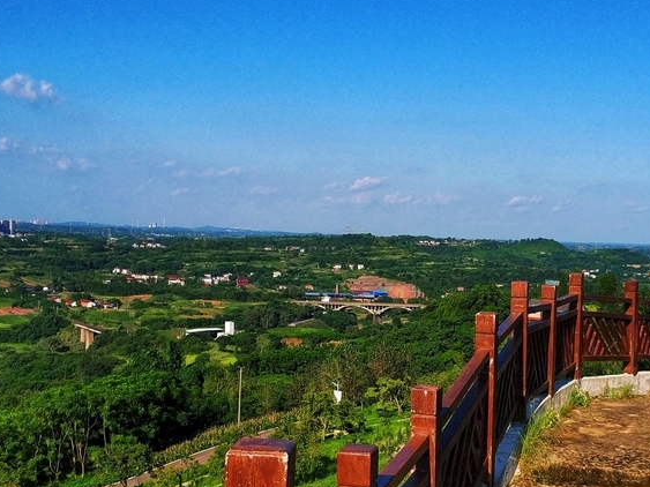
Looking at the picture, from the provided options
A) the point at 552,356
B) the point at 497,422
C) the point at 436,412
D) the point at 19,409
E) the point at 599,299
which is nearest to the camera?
the point at 436,412

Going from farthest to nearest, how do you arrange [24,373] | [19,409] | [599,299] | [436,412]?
[24,373]
[19,409]
[599,299]
[436,412]

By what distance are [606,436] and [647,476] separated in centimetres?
115

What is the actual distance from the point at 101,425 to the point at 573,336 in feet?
91.9

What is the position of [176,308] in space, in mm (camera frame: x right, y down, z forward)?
(-15791, 7144, 80527)

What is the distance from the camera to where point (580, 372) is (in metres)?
8.01

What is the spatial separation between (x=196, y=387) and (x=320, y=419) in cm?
2422

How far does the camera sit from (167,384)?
3716cm

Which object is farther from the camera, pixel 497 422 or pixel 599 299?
pixel 599 299

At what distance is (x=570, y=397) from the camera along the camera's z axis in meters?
7.44

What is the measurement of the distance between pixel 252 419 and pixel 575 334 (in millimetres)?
29361

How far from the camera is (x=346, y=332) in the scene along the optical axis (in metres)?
66.1

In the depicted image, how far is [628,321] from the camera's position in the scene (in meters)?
8.52

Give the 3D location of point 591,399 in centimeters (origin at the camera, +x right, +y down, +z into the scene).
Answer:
(298, 175, 778)

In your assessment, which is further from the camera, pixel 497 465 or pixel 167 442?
pixel 167 442

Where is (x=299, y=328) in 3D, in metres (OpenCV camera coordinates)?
(-2.25, 8.08, 69.11)

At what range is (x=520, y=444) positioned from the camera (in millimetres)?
5619

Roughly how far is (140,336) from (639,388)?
57.5 metres

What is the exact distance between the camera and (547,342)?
6940 millimetres

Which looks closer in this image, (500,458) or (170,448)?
(500,458)

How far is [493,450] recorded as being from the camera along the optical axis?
4.80 m

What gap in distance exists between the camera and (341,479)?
2.48 metres

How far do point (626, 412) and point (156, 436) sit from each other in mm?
30873
